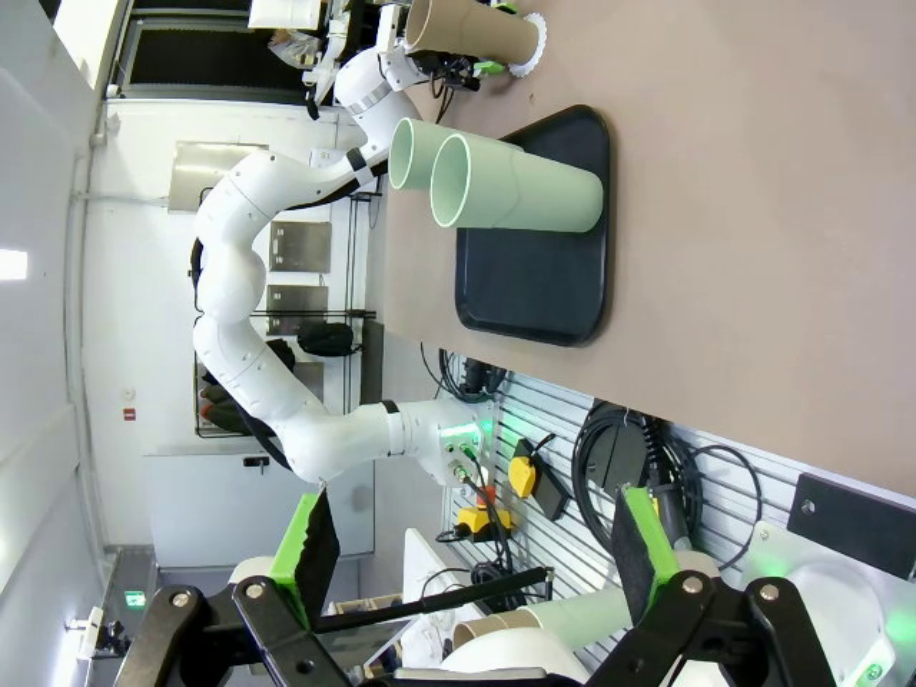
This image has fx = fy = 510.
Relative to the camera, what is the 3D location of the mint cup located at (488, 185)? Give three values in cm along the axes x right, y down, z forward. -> (2.5, -14.7, 42.6)
